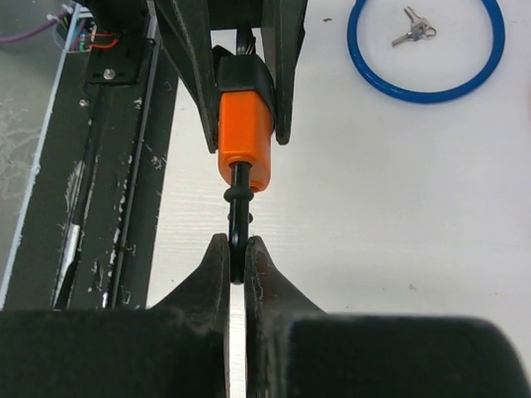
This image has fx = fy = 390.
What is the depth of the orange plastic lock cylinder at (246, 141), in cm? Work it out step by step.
Real size: about 1.9 cm
Endpoints: (218, 140), (270, 142)
Size in the image = sqrt((270 - 218)^2 + (142 - 140)^2) = 52 px
Distance = focal length * real size / size in the image = 390 * 1.9 / 52 = 14.2 cm
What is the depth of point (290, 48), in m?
0.158
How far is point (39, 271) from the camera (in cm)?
42.9
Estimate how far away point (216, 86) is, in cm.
16.0
